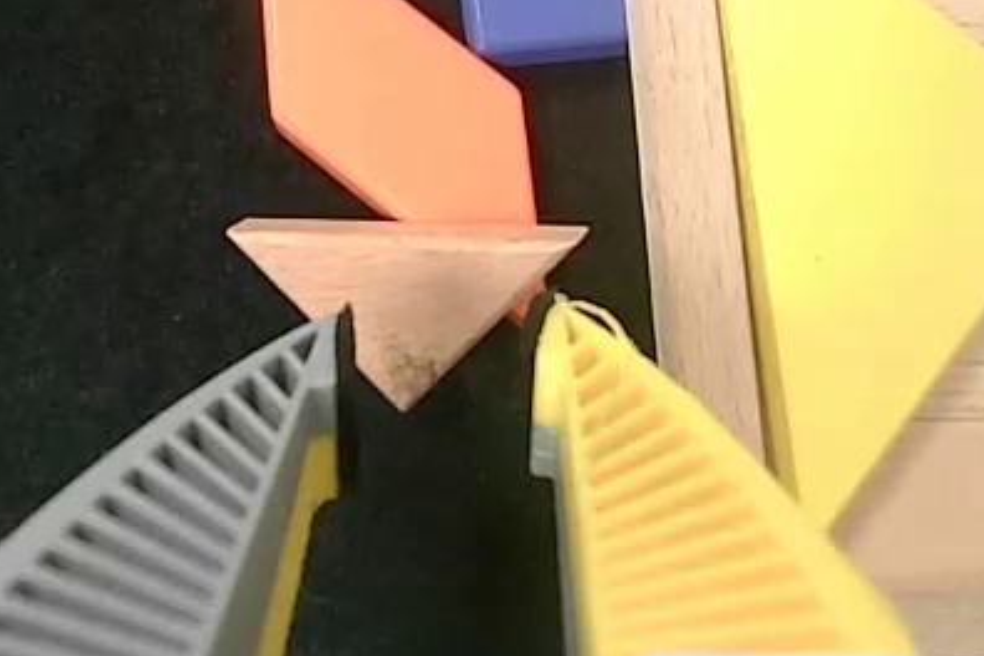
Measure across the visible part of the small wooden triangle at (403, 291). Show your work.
True size ≈ 2.5 cm
Edge pixels: (400, 411), (406, 224)
Size in pixels = sqrt((406 - 400)^2 + (411 - 224)^2) = 187 px
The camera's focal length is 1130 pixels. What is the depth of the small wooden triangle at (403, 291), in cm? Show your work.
Distance = focal length * true size / size in pixels = 1130 * 2.5 / 187 = 15.1 cm
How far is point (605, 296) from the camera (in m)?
0.16
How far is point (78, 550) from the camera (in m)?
0.09
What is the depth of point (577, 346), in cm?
11.9
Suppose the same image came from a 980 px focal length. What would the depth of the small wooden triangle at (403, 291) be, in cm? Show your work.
Distance = focal length * true size / size in pixels = 980 * 2.5 / 187 = 13.1 cm
